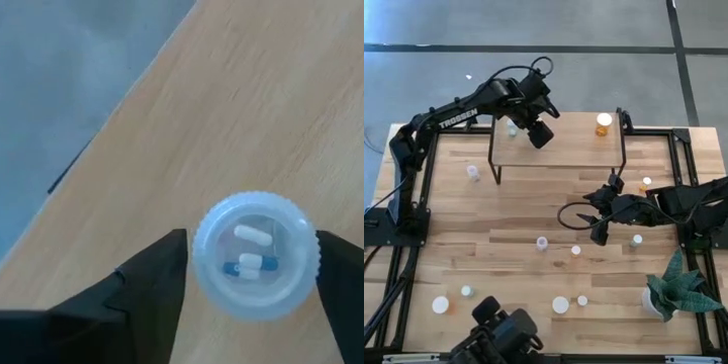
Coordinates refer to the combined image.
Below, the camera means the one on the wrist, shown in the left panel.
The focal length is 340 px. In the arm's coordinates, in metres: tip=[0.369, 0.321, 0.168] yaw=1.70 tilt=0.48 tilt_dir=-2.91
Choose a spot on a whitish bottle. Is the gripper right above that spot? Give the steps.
Whitish bottle: pixel (255, 254)
Spot straight below the gripper: (257, 246)
Error right in the image ≈ -0.001 m
Error up in the image ≈ -0.001 m
Image right, in the arm's axes = (cos(yaw), sin(yaw)) = (cos(1.70), sin(1.70)) = (-0.129, 0.992)
Image up, in the arm's axes = (-sin(yaw), cos(yaw)) = (-0.992, -0.129)
Move = error right * image right + error up * image up = -0.001 * (-0.129, 0.992) + (-0.001) * (-0.992, -0.129) = (0.001, -0.001) m
Goal = tip + move = (0.369, 0.321) + (0.001, -0.001) = (0.370, 0.320) m
Length of the move = sqrt(0.001^2 + (-0.001)^2) = 0.001 m
Lined up (within 0.02 m)? 0.001 < 0.02, so yes
